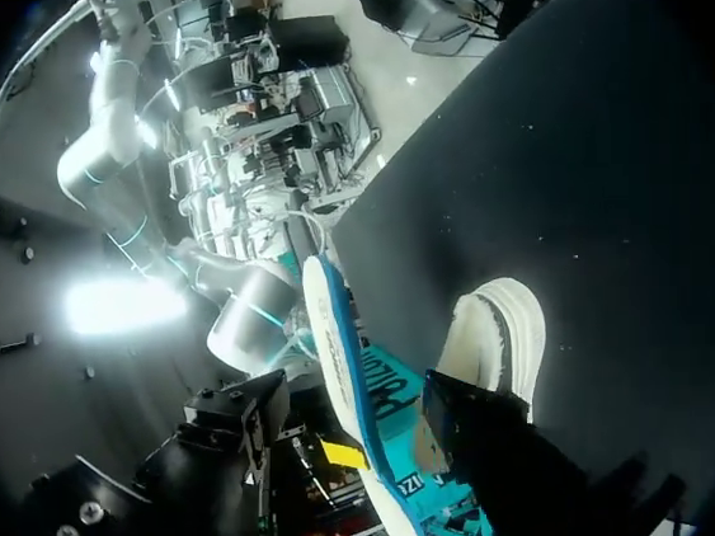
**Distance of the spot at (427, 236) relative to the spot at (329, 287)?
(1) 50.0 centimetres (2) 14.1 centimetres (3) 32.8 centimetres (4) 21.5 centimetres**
(4)

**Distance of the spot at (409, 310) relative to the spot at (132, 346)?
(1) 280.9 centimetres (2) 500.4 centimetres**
(1)

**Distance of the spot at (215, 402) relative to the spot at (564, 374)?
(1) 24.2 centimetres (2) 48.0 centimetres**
(1)

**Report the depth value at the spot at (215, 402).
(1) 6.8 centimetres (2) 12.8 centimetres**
(1)

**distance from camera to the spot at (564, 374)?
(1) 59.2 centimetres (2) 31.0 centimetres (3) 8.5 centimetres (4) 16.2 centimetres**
(4)

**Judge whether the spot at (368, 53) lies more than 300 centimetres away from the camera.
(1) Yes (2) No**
(2)

